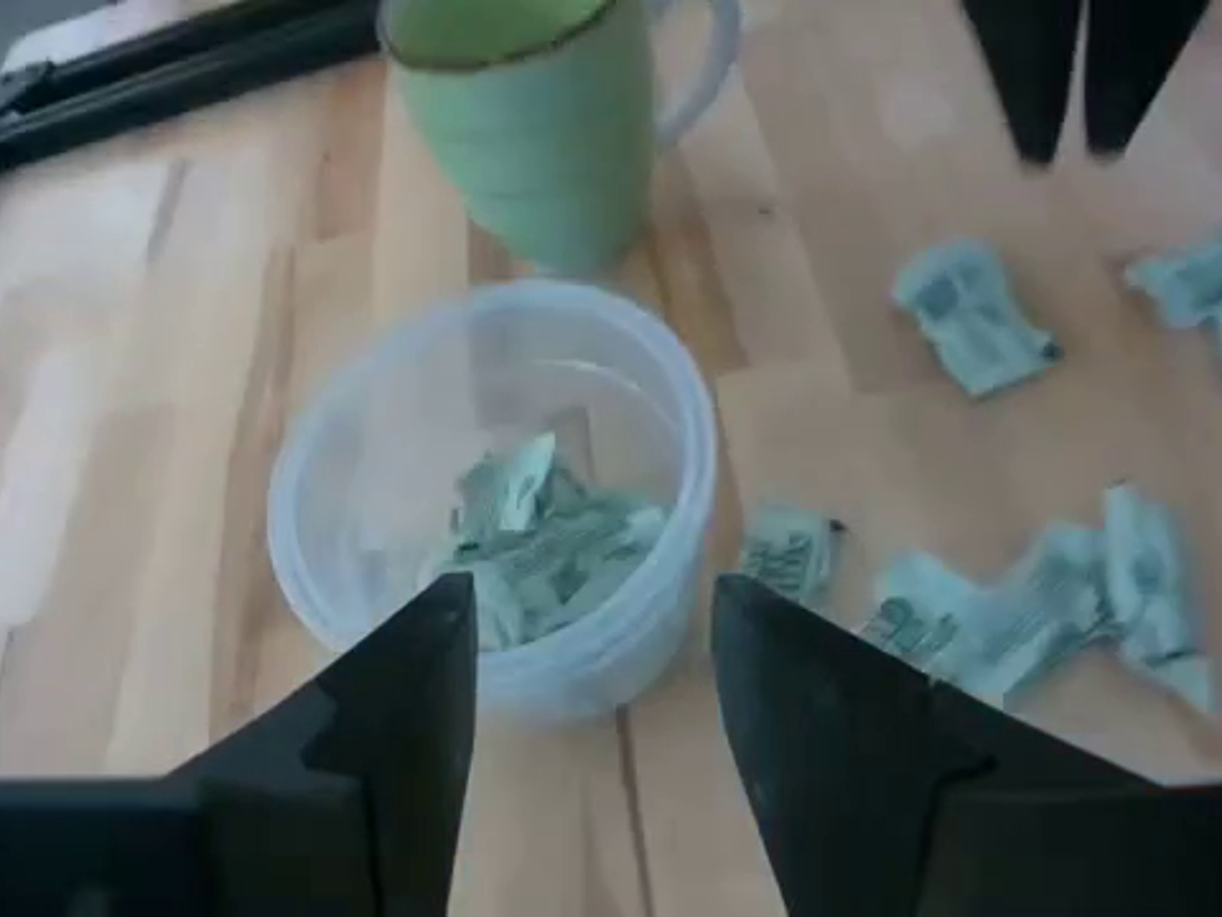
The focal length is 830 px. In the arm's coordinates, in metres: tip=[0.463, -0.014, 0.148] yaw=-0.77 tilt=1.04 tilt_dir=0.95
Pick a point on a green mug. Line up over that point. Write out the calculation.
Green mug: at (523, 75)
Where the gripper would land: (697, 858)
Gap right in the picture ≈ -0.014 m
Gap up in the picture ≈ 0.191 m
Picture right, in the arm's axes = (cos(yaw), sin(yaw)) = (cos(-0.77), sin(-0.77)) = (0.718, -0.696)
Picture up, in the arm's axes = (-sin(yaw), cos(yaw)) = (0.696, 0.718)
Move = gap right × picture right + gap up × picture up = -0.014 × (0.718, -0.696) + 0.191 × (0.696, 0.718) = (0.123, 0.147) m
Target = tip + move = (0.463, -0.014) + (0.123, 0.147) = (0.586, 0.133) m
Length of the move = √(0.123² + 0.147²) = 0.192 m
Lined up to begin with (within 0.02 m)? 0.192 ≥ 0.02, so no
